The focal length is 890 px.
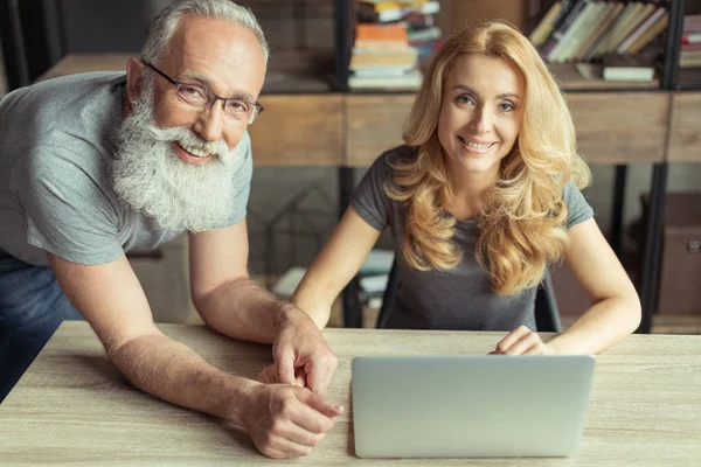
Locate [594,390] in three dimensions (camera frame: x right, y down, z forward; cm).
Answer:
(41, 27, 150)

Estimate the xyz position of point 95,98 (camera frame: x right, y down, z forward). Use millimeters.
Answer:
(-474, -251, 1644)

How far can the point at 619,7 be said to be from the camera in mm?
2943

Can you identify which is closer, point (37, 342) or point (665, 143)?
point (37, 342)

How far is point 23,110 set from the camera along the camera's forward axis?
5.39 feet

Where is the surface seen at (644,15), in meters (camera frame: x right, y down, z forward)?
(0.96, -0.71, 2.90)

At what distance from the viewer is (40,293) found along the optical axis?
201 centimetres

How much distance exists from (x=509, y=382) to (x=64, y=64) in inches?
96.1

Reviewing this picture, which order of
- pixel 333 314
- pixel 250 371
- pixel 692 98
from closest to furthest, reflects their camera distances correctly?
pixel 250 371 → pixel 692 98 → pixel 333 314

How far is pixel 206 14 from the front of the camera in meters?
1.58

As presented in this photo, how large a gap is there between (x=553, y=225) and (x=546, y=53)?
1.42 meters

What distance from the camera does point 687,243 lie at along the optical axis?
3.09 metres

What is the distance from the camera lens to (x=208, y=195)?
164 cm

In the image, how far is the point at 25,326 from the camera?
200 cm

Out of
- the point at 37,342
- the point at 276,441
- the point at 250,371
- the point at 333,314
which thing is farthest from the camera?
the point at 333,314

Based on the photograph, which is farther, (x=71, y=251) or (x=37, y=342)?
(x=37, y=342)

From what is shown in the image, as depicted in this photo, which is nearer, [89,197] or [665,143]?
[89,197]

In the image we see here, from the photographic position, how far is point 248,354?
163 centimetres

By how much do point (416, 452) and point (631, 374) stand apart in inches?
18.1

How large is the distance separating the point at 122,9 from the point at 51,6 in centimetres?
69

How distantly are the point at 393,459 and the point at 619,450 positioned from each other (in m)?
0.34

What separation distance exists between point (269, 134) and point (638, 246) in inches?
58.1

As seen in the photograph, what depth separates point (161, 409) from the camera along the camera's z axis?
147 cm
